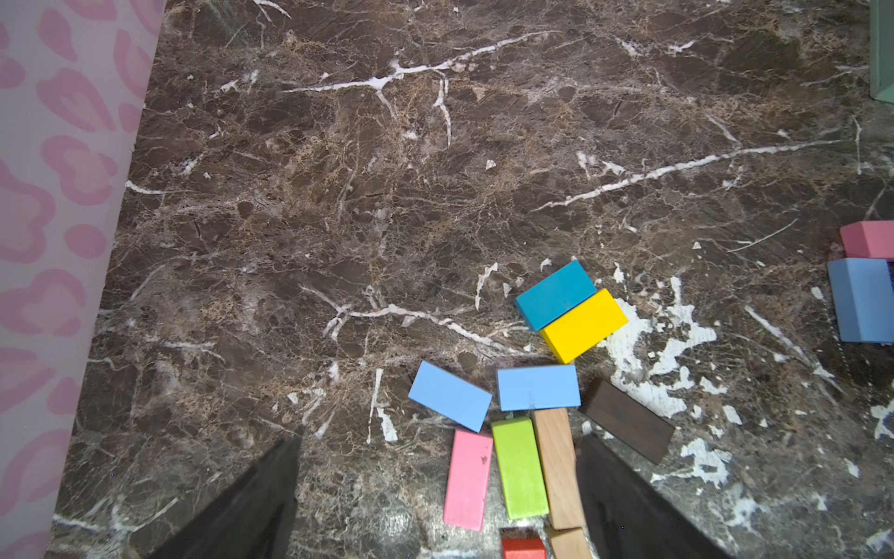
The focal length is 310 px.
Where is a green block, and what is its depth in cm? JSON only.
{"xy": [519, 467], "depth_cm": 23.0}
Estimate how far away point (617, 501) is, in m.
0.080
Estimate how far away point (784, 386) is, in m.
0.243
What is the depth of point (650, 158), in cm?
28.7
